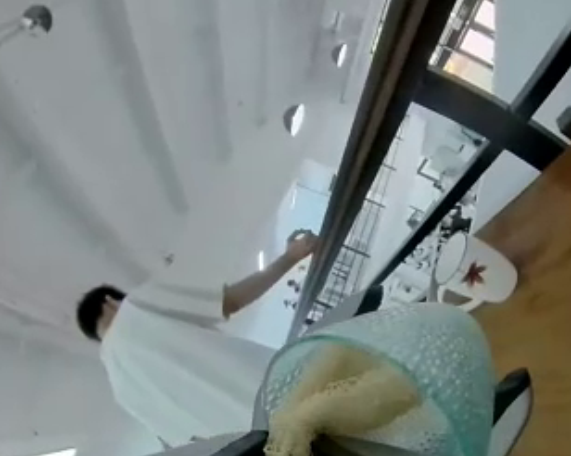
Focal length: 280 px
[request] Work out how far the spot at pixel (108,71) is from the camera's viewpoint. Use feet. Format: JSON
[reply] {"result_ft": 8.5}
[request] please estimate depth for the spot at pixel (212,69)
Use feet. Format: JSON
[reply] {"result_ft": 12.8}
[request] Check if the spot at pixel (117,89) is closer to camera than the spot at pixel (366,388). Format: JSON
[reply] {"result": false}
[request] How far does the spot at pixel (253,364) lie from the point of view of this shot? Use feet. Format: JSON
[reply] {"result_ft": 2.1}
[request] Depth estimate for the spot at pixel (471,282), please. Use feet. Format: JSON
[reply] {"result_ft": 1.0}
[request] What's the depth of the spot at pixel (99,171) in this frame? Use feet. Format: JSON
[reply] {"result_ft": 9.6}
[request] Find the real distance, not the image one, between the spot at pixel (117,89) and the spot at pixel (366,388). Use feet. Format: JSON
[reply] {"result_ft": 12.0}
